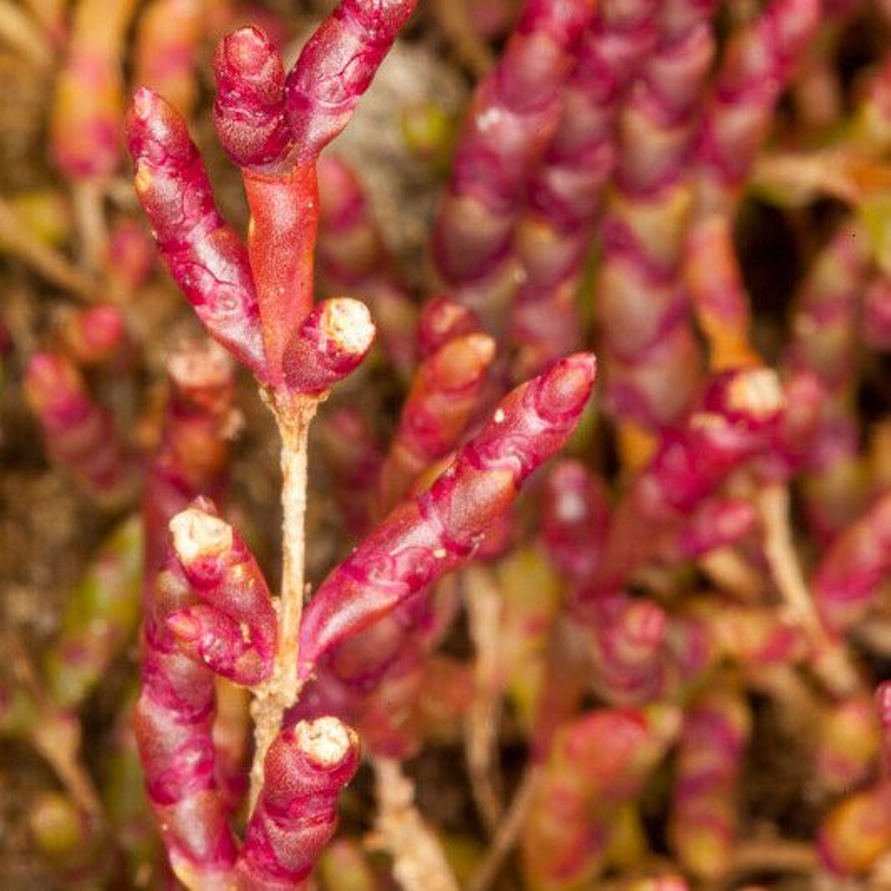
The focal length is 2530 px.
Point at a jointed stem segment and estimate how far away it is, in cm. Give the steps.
Position in the image: (291, 577)
Opposite edges: (251, 808), (301, 397)
Span in the image = sqrt((301 - 251)^2 + (808 - 397)^2) = 414 px
True span ≈ 2.1 cm
Depth = focal length * true span / span in the image = 2530 * 2.1 / 414 = 12.8 cm
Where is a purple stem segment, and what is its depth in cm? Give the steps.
Position in the image: (447, 510)
Opposite edges: (300, 667), (594, 363)
Span in the image = sqrt((594 - 300)^2 + (667 - 363)^2) = 423 px
True span ≈ 2.2 cm
Depth = focal length * true span / span in the image = 2530 * 2.2 / 423 = 13.2 cm
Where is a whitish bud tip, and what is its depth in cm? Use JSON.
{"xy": [199, 535], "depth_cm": 12.4}
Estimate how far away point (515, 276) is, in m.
0.170
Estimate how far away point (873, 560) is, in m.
0.170
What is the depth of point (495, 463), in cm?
12.8
